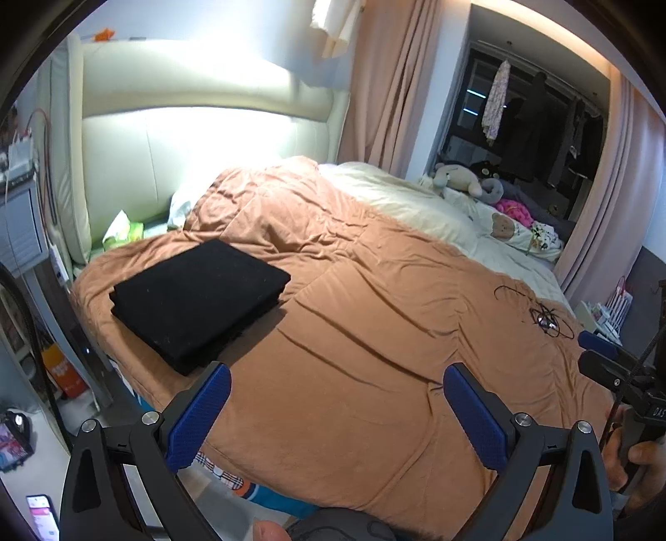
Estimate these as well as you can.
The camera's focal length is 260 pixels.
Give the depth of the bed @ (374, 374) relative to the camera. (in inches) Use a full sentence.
From where the picture was taken, the bed @ (374, 374) is about 17.3 inches away.
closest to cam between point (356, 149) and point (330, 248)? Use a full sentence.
Of point (356, 149) and point (330, 248), nearest the camera position is point (330, 248).
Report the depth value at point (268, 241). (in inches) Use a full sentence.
Point (268, 241) sits 26.4 inches from the camera.
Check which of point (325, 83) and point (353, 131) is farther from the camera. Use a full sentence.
Of point (325, 83) and point (353, 131), the camera is farther from point (353, 131).
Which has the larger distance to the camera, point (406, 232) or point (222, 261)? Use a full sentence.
From the camera's viewpoint, the farther of point (406, 232) and point (222, 261) is point (406, 232).
